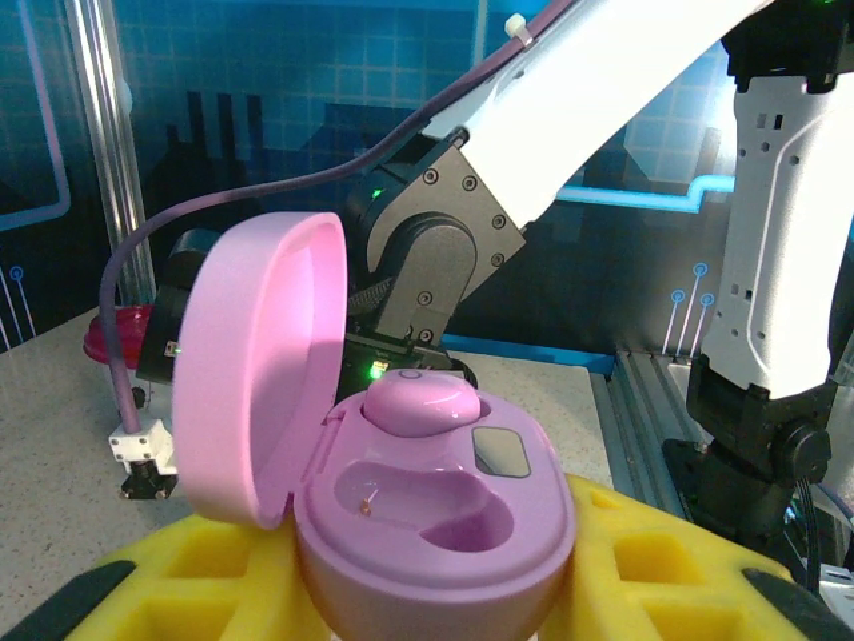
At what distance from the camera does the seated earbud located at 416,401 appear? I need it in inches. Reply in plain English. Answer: The seated earbud located at 416,401 has a depth from the camera of 3.5 inches.
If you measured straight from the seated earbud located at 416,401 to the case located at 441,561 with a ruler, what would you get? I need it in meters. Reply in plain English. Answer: In the real scene, the seated earbud located at 416,401 and the case located at 441,561 are separated by 0.029 meters, point to point.
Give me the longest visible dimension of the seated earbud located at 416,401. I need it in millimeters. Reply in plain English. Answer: The physical length of the seated earbud located at 416,401 comes to roughly 21 millimeters.
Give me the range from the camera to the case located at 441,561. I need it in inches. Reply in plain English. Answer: In camera coordinates, the case located at 441,561 has a depth of 2.5 inches.
